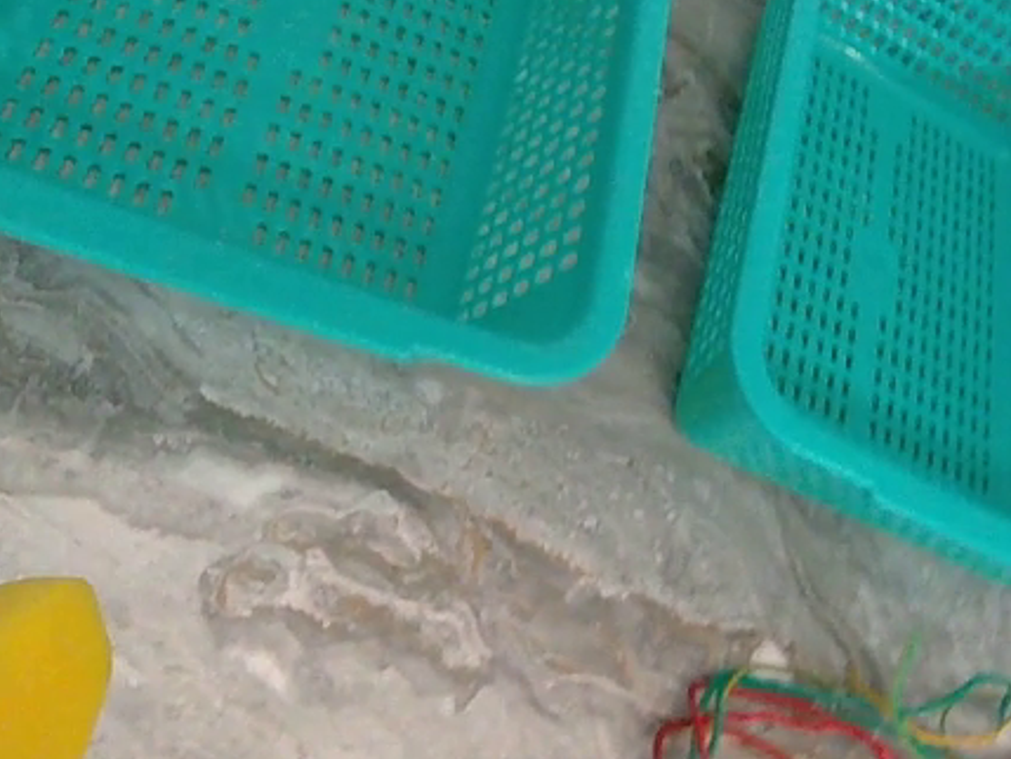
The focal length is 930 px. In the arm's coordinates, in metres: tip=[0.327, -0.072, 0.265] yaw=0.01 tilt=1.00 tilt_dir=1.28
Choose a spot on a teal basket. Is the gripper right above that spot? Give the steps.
Teal basket: pixel (253, 12)
Spot straight below the gripper: (241, 730)
Gap right in the image ≈ -0.040 m
Gap up in the image ≈ 0.277 m
Image right, in the arm's axes = (cos(yaw), sin(yaw)) = (cos(0.01), sin(0.01)) = (1.000, 0.010)
Image up, in the arm's axes = (-sin(yaw), cos(yaw)) = (-0.010, 1.000)
Move = gap right * image right + gap up * image up = -0.040 * (1.000, 0.010) + 0.277 * (-0.010, 1.000) = (-0.043, 0.277) m
Target = tip + move = (0.327, -0.072) + (-0.043, 0.277) = (0.284, 0.205) m
Length of the move = sqrt((-0.043)^2 + 0.277^2) = 0.280 m
Lined up (within 0.02 m)? 0.280 >= 0.02, so no
